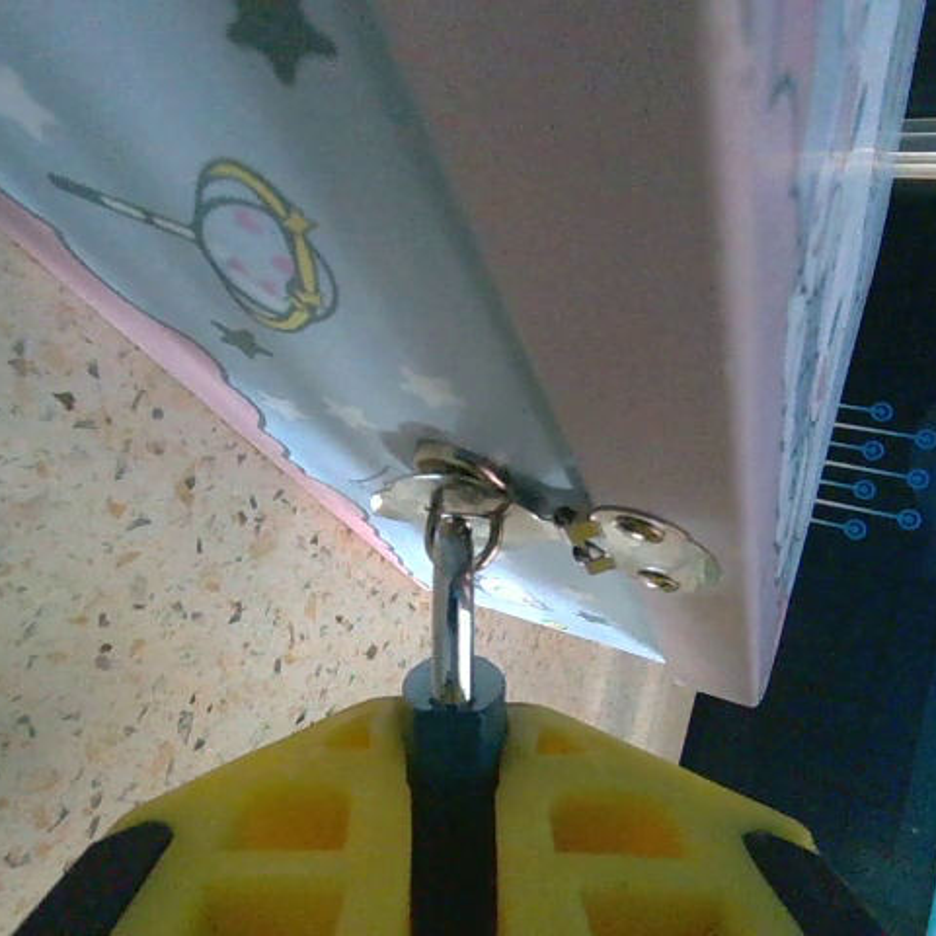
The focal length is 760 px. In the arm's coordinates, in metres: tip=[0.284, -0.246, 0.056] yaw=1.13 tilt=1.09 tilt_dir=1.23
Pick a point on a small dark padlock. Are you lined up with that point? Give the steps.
Small dark padlock: pixel (455, 726)
Going straight down, the gripper lands at: (187, 641)
Offset right in the image ≈ -0.013 m, after correcting for the viewing angle (in raw pixels, the point is right of the landing spot)
Offset up in the image ≈ 0.016 m, after correcting for the viewing angle (in raw pixels, the point is below the landing spot)
Image right, in the arm's axes = (cos(yaw), sin(yaw)) = (cos(1.13), sin(1.13)) = (0.427, 0.904)
Image up, in the arm's axes = (-sin(yaw), cos(yaw)) = (-0.904, 0.427)
Move = offset right × image right + offset up × image up = -0.013 × (0.427, 0.904) + 0.016 × (-0.904, 0.427) = (-0.020, -0.005) m
Target = tip + move = (0.284, -0.246) + (-0.020, -0.005) = (0.264, -0.251) m
Distance to move = √((-0.020)² + (-0.005)²) = 0.021 m
Lined up (within 0.02 m)? 0.021 ≥ 0.02, so no
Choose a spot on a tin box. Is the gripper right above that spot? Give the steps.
Tin box: pixel (601, 234)
Going straight down, the gripper lands at: (187, 641)
Offset right in the image ≈ -0.021 m, after correcting for the viewing angle (in raw pixels, the point is right of the landing spot)
Offset up in the image ≈ 0.063 m
Image right, in the arm's axes = (cos(yaw), sin(yaw)) = (cos(1.13), sin(1.13)) = (0.427, 0.904)
Image up, in the arm's axes = (-sin(yaw), cos(yaw)) = (-0.904, 0.427)
Move = offset right × image right + offset up × image up = -0.021 × (0.427, 0.904) + 0.063 × (-0.904, 0.427) = (-0.066, 0.008) m
Target = tip + move = (0.284, -0.246) + (-0.066, 0.008) = (0.218, -0.238) m
Distance to move = √((-0.066)² + 0.008²) = 0.066 m
Lined up (within 0.02 m)? 0.066 ≥ 0.02, so no
